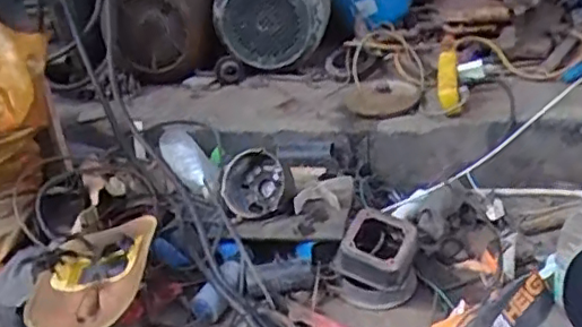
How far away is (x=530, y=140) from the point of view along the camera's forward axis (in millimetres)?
1277

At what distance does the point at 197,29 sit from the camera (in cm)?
155.3

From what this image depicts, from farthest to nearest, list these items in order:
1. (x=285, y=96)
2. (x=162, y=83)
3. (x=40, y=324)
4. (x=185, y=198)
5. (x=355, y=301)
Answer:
(x=162, y=83) > (x=285, y=96) > (x=185, y=198) > (x=355, y=301) > (x=40, y=324)

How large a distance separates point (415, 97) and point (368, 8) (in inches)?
13.84

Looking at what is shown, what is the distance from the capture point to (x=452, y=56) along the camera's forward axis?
1407 millimetres

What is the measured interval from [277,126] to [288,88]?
12.4 centimetres

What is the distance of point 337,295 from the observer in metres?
1.088

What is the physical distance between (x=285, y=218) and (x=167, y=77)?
0.587m

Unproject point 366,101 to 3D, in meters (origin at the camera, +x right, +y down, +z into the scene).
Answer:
(0.151, -0.124, 1.348)

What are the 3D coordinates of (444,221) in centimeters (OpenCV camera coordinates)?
(27.6, 10.4, 121.1)

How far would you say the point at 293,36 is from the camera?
1.516 metres

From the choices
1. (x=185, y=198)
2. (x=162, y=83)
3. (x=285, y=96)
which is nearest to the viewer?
(x=185, y=198)

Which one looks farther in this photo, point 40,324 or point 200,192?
point 200,192

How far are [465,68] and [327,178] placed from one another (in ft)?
1.194

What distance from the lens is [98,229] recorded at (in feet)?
3.893

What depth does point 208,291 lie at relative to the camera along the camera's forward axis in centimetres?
105.6

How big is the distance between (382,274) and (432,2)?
2.828 feet

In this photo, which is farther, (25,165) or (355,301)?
(25,165)

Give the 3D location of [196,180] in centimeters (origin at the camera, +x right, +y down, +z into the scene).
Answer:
(-18.6, 3.3, 129.6)

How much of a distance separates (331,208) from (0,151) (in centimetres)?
61.9

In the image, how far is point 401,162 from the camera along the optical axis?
1.312 m

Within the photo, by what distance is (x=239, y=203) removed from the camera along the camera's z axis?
119.9 centimetres

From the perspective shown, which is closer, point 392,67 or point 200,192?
point 200,192
